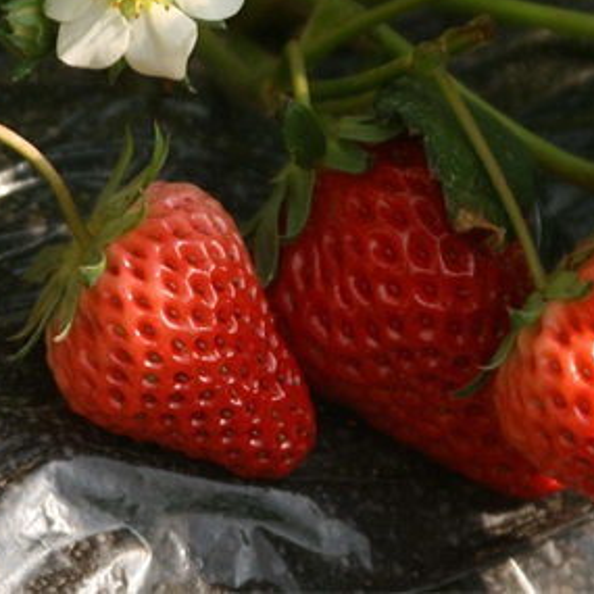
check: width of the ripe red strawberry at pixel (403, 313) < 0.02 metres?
no
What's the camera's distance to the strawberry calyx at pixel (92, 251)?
0.325 metres
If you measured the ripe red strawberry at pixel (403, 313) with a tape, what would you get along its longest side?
0.045 metres
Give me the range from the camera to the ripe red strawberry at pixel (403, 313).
0.337 metres
